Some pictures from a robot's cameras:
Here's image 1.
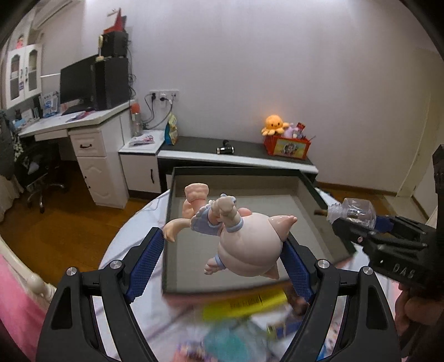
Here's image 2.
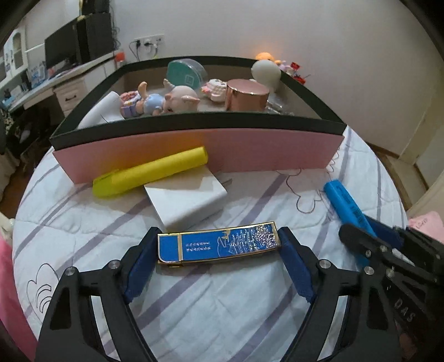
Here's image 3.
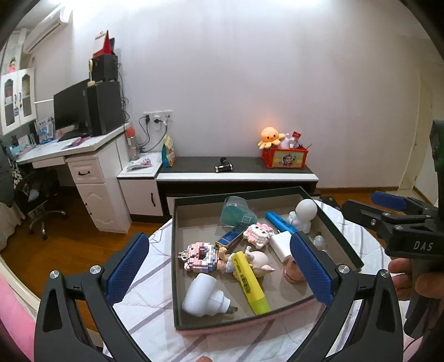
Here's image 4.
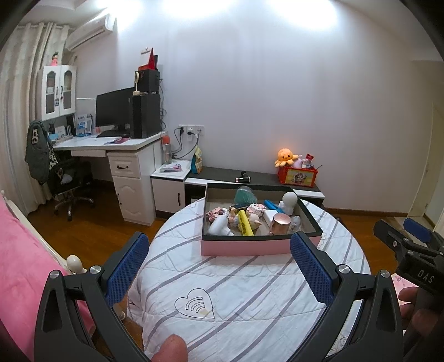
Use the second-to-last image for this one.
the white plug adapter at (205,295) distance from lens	168 mm.
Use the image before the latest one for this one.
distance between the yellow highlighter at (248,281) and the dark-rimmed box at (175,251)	113 mm.
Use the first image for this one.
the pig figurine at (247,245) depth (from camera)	87 mm.
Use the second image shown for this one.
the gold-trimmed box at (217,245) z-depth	99 mm.
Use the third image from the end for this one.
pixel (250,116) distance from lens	112 mm.
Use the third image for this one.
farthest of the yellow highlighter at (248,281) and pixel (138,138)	Pixel (138,138).
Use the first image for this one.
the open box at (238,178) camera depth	351 mm.
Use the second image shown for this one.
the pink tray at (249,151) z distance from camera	134 mm.
